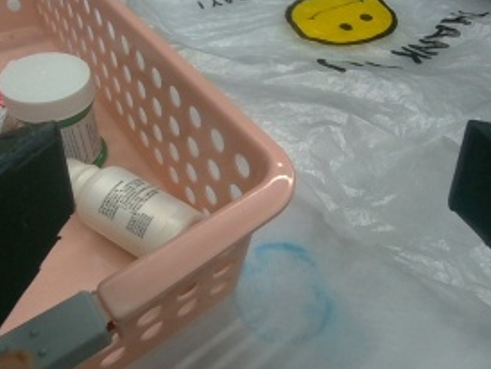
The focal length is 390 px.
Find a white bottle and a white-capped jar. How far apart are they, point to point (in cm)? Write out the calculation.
White bottle: pixel (135, 214), depth ≈ 16.2 cm
White-capped jar: pixel (45, 83), depth ≈ 17.6 cm
Gap across the image ≈ 7.3 cm
Depth gap = 17.6 - 16.2 = 1.4 cm
Total distance = √(gap across the image² + depth gap²) = √(7.3² + 1.4²) = 7.4 cm
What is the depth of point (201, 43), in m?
0.309
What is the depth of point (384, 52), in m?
0.327
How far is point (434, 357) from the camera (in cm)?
16.3
